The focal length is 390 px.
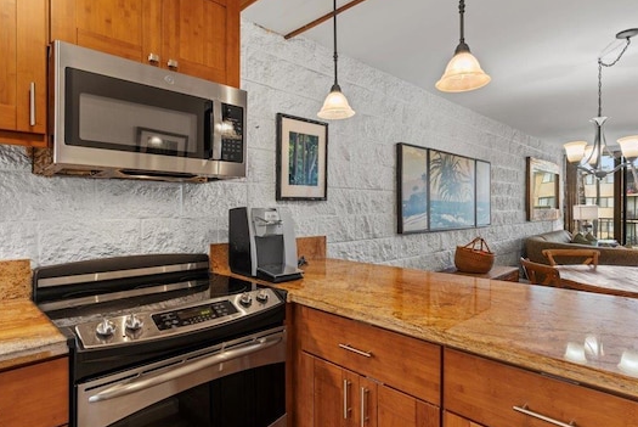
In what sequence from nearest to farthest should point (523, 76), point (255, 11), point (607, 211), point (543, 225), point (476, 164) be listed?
point (255, 11)
point (523, 76)
point (476, 164)
point (543, 225)
point (607, 211)

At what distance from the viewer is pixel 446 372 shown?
1072 mm

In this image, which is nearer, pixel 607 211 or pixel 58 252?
pixel 58 252

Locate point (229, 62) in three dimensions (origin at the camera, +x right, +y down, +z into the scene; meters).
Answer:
(-0.39, -0.66, 1.68)

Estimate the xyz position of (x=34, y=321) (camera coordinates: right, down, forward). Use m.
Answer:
(-0.83, 0.31, 1.11)

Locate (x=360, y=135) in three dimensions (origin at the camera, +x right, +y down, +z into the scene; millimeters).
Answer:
(294, -560, 2822)

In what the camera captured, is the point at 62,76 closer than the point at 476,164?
Yes

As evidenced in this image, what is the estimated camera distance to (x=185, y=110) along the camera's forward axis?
1.49 m

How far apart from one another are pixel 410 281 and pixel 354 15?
4.85 ft

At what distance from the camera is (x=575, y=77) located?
3282 millimetres

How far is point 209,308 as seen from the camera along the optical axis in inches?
52.0

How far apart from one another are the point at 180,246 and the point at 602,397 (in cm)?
162

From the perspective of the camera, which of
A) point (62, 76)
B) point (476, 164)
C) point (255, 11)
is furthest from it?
point (476, 164)

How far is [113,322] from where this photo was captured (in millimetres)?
1106

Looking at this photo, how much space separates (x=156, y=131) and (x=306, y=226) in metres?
1.20

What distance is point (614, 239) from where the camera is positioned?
7056mm

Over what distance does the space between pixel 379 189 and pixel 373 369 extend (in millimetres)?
1884

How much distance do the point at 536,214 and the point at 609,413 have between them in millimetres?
5408

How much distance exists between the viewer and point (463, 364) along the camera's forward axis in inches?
40.9

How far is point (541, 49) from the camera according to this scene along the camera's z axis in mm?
2683

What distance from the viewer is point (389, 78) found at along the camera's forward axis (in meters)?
3.07

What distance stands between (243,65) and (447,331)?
1707 mm

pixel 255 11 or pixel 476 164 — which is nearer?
pixel 255 11
